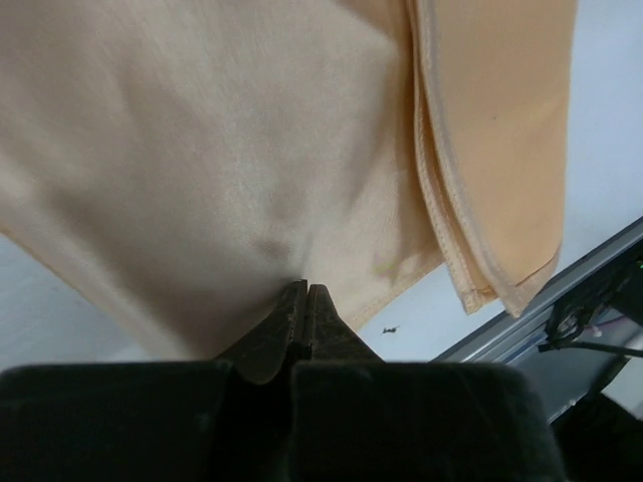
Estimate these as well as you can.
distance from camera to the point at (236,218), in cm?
The point at (236,218) sits about 11.7 cm away.
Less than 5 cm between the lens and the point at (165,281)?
No
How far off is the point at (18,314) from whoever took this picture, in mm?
About 107 mm.
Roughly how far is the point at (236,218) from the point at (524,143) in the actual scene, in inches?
About 4.9 in apart.
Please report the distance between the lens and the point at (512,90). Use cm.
It's about 14.6 cm away.
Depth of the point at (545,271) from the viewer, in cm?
19.0 cm, roughly.
